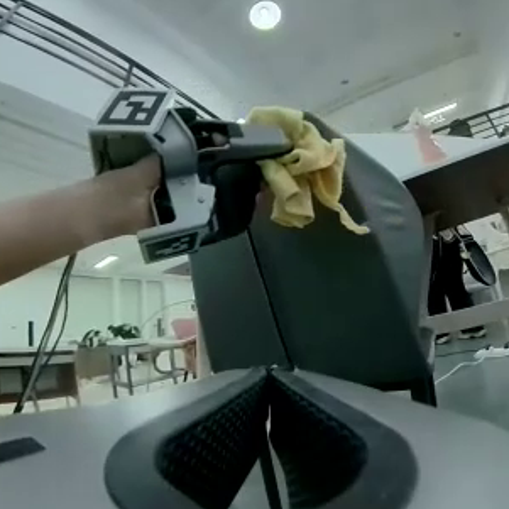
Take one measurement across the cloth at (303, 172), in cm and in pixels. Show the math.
True size ≈ 8.5 cm
Edge pixels: (266, 182), (343, 162)
Size in the image = √((343 - 266)² + (182 - 162)²) = 80 px
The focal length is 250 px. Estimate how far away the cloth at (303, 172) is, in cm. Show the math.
Distance from the camera = focal length × true size / size in the image = 250 × 8.5 / 80 = 26.6 cm
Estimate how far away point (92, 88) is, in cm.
200.8
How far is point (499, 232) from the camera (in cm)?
275.8
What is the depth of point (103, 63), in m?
2.27
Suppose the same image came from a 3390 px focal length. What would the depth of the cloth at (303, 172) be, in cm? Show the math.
Distance from the camera = focal length × true size / size in the image = 3390 × 8.5 / 80 = 360.2 cm
